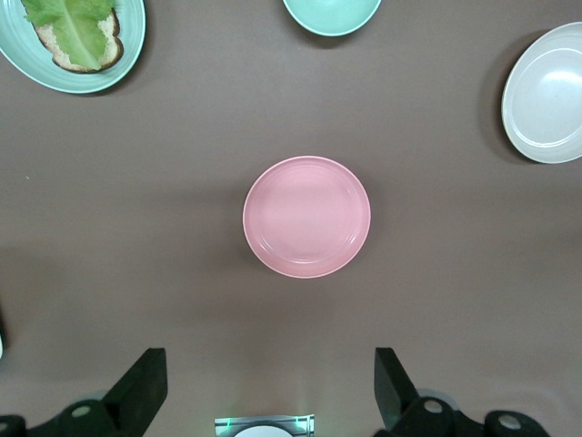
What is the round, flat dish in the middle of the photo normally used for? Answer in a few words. Serving food
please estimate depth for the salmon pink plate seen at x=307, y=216 I'd estimate 568 mm.
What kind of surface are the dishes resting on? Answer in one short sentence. They are resting on a plain, smooth greyish-brown surface.
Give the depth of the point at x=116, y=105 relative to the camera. Estimated at 501 mm.
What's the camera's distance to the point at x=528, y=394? It's about 712 mm away.
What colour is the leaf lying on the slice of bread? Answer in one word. Green
